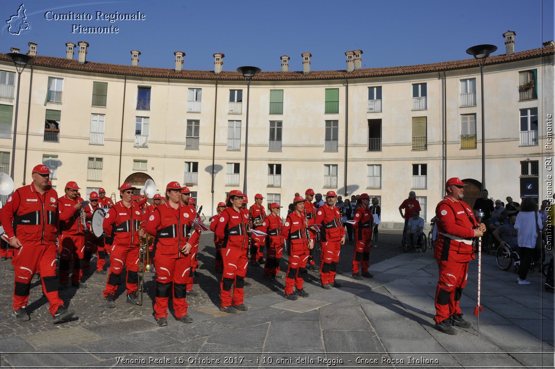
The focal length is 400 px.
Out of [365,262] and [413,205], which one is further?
[413,205]

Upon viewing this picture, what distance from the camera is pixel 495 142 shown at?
2833cm

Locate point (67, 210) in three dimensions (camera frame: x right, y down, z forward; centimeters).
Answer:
(-353, 44, 675)

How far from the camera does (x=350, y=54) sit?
1363 inches

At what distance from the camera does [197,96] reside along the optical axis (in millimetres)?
34156

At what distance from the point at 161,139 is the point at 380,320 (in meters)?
29.8

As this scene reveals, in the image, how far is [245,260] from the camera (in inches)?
275

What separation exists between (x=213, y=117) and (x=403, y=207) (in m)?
21.5

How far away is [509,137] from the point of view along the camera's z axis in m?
27.9

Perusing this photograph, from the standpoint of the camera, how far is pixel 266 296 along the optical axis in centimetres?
812

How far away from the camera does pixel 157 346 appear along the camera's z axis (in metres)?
5.11

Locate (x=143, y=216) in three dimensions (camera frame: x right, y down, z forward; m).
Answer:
(-2.47, 0.59, 7.38)

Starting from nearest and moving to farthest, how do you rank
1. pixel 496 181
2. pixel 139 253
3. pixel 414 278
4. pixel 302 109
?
1. pixel 139 253
2. pixel 414 278
3. pixel 496 181
4. pixel 302 109

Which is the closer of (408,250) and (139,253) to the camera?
(139,253)

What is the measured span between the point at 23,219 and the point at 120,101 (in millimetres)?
29614

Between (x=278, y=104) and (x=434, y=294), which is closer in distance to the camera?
(x=434, y=294)

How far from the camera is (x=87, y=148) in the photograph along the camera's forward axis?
32406 mm

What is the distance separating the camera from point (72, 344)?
5074mm

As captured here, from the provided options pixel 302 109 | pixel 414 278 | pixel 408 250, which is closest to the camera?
pixel 414 278

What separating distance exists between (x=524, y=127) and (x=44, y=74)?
119 feet

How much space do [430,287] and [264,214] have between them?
5.15 m

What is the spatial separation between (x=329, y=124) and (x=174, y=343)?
28.9 metres

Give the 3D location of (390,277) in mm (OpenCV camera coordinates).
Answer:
(2853, 2347, 10164)
